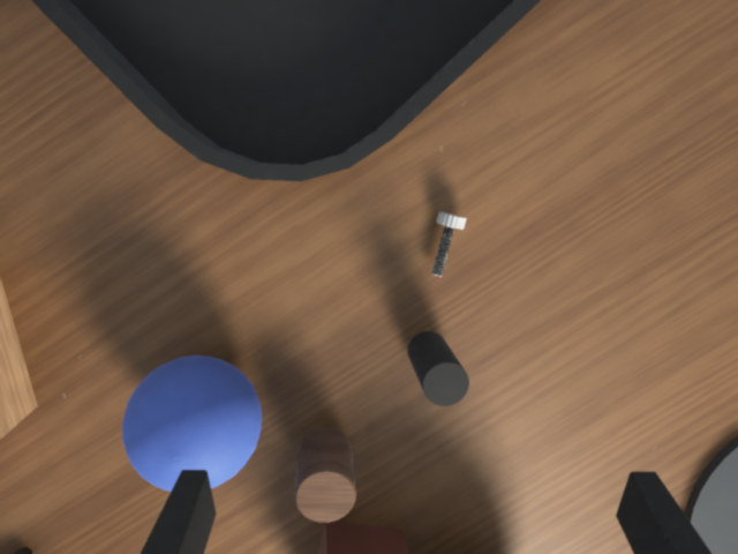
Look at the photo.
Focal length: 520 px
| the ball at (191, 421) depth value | 14.9 cm |
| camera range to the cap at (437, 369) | 16.3 cm |
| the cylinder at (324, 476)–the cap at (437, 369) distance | 5.2 cm |
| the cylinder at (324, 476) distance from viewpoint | 17.0 cm |
